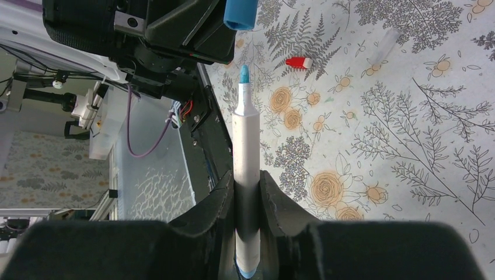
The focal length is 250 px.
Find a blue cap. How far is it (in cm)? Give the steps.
Position in the image: (239, 16)
Edge pixels: (224, 15), (255, 15)
Apparent span = 255 − 224 = 31 px
True span ≈ 1.3 cm
Distance = focal length × true span ÷ apparent span = 250 × 1.3 ÷ 31 = 10.5 cm
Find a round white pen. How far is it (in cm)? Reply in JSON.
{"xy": [246, 114], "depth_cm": 10.9}
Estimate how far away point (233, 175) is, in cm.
12.2
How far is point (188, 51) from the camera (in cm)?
16.6
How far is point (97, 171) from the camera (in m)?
2.251
